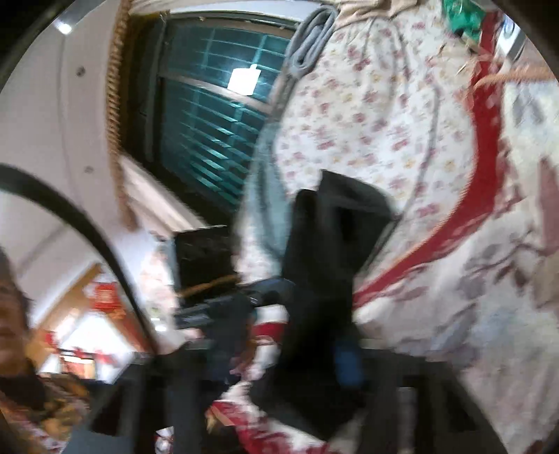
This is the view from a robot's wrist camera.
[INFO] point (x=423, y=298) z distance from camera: 242 millimetres
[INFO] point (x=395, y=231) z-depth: 441 millimetres
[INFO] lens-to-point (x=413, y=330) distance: 217 millimetres
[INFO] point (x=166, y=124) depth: 1472 millimetres
